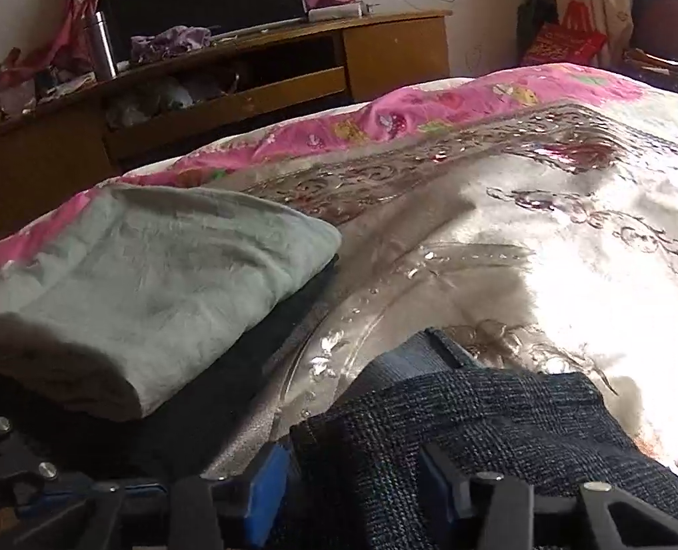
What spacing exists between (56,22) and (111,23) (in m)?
0.225

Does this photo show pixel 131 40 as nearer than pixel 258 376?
No

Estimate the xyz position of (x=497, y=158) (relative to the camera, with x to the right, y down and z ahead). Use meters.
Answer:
(0.173, -0.132, 0.522)

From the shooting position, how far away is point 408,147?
0.673m

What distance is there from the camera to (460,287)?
1.079ft

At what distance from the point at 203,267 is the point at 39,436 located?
0.144 meters

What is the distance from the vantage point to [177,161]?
0.734 meters

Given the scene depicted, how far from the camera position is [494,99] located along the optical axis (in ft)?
2.725

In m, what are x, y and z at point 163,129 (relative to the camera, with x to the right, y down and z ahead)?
(-0.415, -0.356, 1.101)

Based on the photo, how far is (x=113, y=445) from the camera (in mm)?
211

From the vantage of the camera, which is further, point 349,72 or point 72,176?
point 349,72

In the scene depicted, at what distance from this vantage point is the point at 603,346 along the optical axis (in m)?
0.278

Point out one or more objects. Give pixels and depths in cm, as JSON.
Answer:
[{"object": "wooden cabinet", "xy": [222, 90], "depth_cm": 121.6}, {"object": "shiny floral bedspread", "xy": [622, 263], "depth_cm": 34.9}, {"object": "folded grey-green cloth", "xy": [142, 303], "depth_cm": 27.5}, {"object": "dark garment", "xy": [249, 356], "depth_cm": 27.8}, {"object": "pants", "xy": [489, 423], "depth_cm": 19.3}]

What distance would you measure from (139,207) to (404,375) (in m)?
0.255

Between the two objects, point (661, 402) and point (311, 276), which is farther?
point (311, 276)

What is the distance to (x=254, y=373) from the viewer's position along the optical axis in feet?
0.915

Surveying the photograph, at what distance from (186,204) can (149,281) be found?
3.40 inches

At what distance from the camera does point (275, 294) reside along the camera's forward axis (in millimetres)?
286
